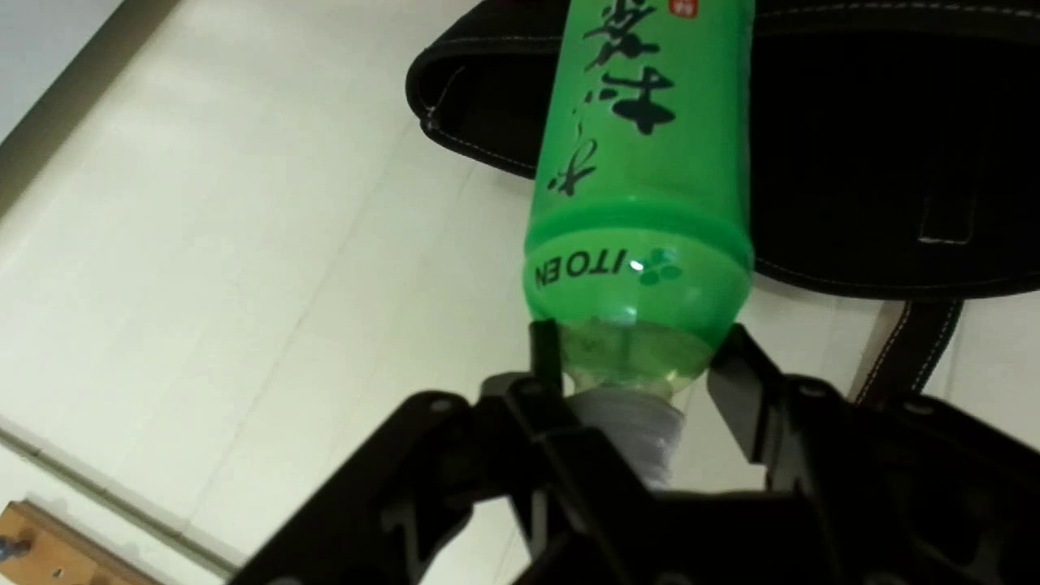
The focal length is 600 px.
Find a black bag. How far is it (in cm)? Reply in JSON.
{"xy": [897, 84], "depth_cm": 42.0}
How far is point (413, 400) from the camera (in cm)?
12.0
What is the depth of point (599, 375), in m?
0.155
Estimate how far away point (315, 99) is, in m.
0.634
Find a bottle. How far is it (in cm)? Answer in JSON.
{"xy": [637, 246], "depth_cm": 14.9}
